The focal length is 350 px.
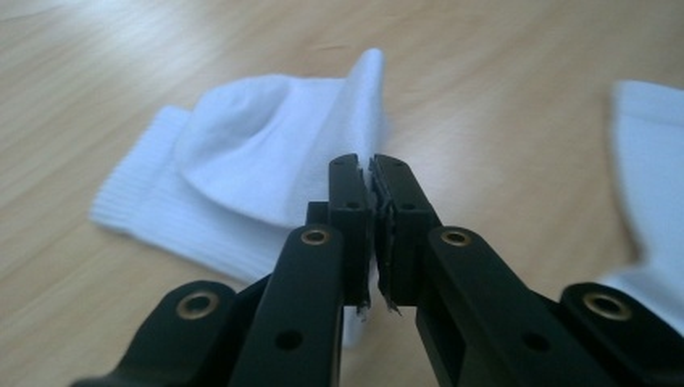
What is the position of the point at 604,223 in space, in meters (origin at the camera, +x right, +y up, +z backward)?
(0.120, -0.014, -0.159)

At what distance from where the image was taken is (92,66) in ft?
0.688

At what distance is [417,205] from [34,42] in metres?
0.271

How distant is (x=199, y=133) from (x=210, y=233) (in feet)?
0.164

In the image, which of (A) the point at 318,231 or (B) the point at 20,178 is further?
(B) the point at 20,178

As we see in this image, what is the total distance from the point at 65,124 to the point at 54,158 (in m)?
0.022

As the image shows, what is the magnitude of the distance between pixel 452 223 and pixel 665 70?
6.23 inches

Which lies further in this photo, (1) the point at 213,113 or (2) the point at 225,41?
(2) the point at 225,41

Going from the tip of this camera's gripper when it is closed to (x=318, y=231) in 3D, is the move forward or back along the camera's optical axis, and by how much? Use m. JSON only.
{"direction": "back", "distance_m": 0.028}

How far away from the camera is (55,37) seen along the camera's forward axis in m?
0.221

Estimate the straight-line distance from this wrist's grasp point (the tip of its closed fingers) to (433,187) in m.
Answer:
0.073

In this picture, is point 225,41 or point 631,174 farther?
point 225,41

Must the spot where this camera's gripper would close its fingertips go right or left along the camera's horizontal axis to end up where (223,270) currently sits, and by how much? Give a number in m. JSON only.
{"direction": "left", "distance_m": 0.056}

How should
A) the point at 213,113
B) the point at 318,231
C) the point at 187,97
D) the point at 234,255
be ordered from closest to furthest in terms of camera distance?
the point at 318,231, the point at 234,255, the point at 213,113, the point at 187,97

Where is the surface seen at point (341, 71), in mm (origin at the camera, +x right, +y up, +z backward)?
(-1, 70, -201)

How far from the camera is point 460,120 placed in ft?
0.607

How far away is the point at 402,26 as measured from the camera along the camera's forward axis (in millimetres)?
215

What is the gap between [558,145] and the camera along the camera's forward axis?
177 mm

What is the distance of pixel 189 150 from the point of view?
168 millimetres

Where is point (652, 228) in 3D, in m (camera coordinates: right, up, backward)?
(0.135, -0.015, -0.151)

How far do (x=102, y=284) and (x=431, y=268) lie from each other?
0.495ft

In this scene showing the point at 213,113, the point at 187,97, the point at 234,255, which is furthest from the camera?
the point at 187,97

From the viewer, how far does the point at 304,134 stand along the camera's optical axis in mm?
180

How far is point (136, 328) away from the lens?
0.146 m

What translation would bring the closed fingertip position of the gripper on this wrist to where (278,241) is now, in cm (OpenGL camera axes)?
(-3.3, -2.6, -5.0)

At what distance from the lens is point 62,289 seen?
0.154 m

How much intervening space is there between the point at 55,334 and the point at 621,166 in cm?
26.4
